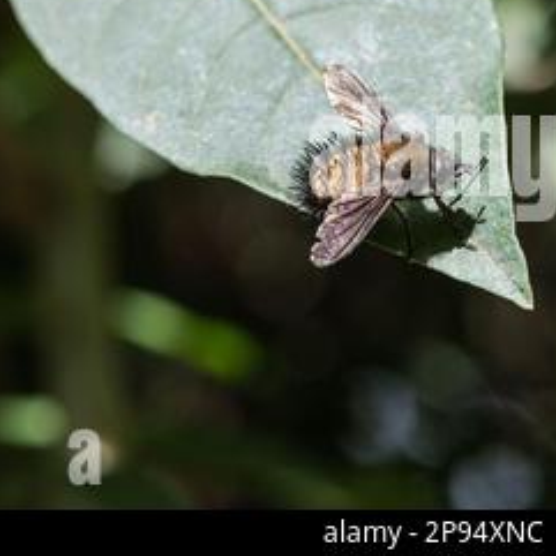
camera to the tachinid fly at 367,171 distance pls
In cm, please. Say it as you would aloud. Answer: twenty-one centimetres
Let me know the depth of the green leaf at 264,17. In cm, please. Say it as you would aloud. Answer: twenty-one centimetres
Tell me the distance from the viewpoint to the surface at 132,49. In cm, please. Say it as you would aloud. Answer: twenty-one centimetres
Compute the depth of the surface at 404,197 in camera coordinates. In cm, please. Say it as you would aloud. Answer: twenty centimetres
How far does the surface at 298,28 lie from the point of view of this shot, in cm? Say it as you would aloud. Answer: twenty-one centimetres
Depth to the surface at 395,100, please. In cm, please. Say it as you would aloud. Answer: twenty centimetres
